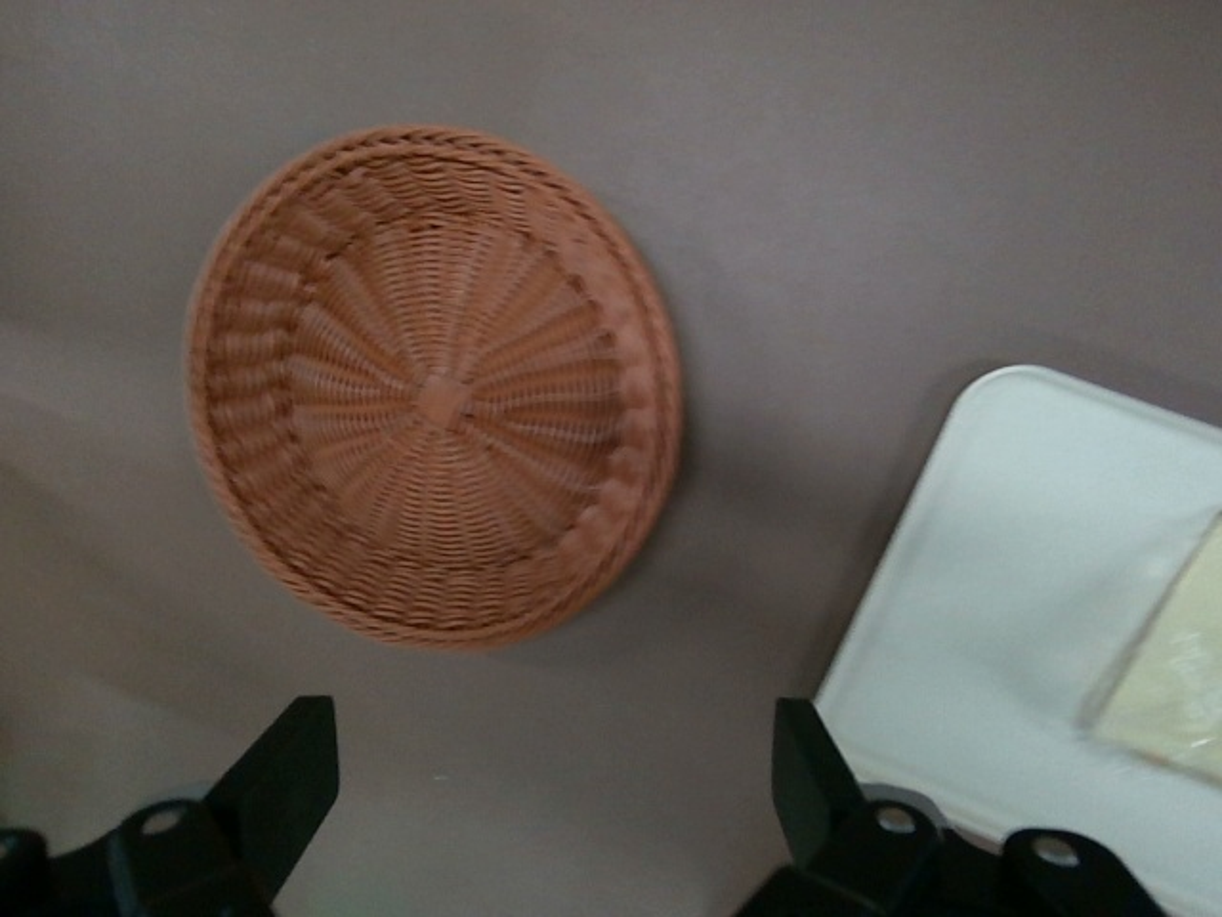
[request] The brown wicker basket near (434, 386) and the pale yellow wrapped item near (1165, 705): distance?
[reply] Approximately 46.3 cm.
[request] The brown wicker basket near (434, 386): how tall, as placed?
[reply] Approximately 5.7 cm.
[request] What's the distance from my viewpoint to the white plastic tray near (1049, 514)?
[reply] Approximately 40.8 cm.
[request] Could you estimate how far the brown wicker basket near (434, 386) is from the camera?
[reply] Approximately 45.5 cm.
